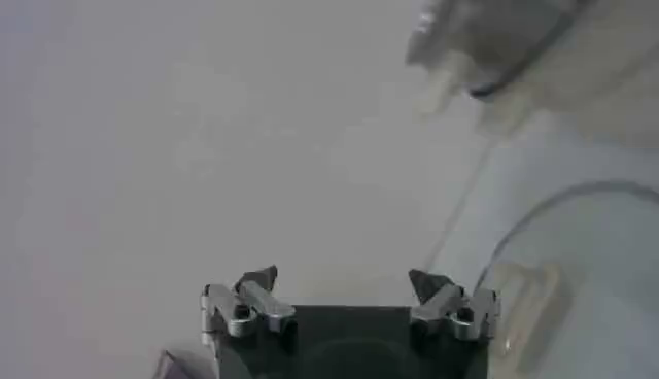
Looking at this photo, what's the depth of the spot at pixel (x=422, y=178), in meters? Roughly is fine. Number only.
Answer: 0.64
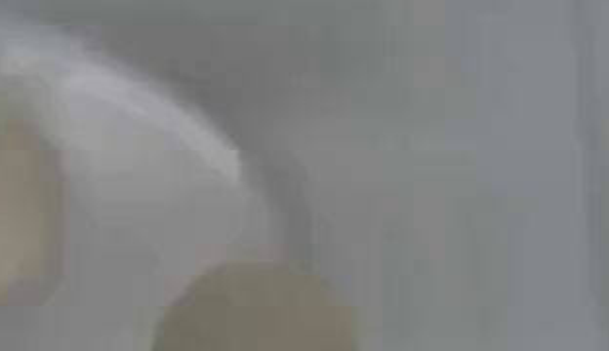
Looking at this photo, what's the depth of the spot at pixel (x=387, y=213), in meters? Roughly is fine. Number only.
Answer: 0.37
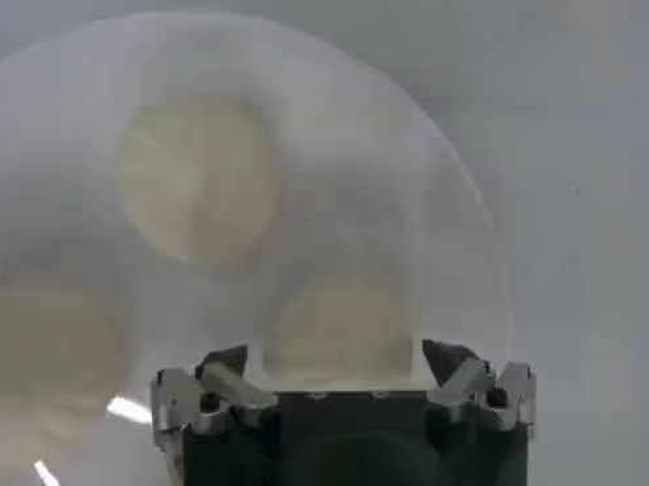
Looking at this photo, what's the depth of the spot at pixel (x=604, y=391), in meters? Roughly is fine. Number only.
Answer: 0.27
